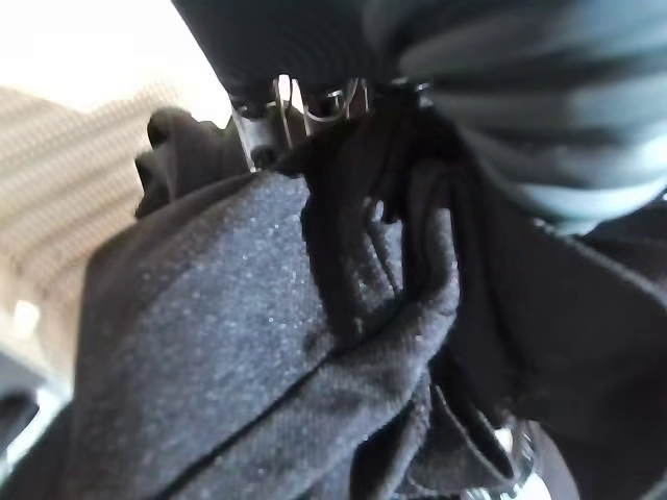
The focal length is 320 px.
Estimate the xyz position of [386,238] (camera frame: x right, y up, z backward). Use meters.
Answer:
(0.009, 0.006, -0.066)

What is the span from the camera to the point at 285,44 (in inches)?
2.45

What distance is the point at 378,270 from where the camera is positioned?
0.213 ft

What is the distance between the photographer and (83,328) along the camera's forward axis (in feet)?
0.201

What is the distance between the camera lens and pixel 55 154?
332 mm

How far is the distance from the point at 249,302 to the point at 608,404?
7.4 centimetres

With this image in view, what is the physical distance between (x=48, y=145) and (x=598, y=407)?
461 mm

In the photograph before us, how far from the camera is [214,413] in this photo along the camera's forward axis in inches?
2.15

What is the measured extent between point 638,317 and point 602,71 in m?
0.042

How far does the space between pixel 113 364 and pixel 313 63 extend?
66 mm

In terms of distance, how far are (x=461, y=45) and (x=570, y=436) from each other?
0.083 meters

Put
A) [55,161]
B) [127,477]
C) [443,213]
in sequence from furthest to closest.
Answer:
[55,161] > [443,213] > [127,477]

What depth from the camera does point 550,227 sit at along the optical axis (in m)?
0.064

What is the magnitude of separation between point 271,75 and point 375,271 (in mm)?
49

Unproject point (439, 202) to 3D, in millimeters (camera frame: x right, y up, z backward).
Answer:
(21, 14, -70)

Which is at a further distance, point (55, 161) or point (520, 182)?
point (55, 161)

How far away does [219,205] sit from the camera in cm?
6.5

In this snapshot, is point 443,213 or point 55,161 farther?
point 55,161

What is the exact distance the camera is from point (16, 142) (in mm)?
316

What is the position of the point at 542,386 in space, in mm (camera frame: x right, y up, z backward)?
(44, -26, -71)

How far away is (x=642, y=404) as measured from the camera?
62 mm

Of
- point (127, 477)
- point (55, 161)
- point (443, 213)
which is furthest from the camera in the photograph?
point (55, 161)
